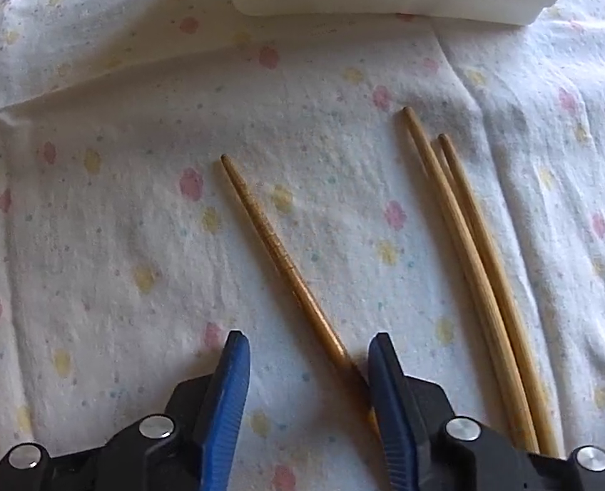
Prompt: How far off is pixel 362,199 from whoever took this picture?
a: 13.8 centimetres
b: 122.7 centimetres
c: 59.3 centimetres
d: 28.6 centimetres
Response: a: 13.8 centimetres

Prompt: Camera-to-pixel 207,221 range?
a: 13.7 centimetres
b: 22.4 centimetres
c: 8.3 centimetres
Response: a: 13.7 centimetres

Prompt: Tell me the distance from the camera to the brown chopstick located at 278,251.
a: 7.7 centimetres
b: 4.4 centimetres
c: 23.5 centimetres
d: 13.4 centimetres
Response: d: 13.4 centimetres

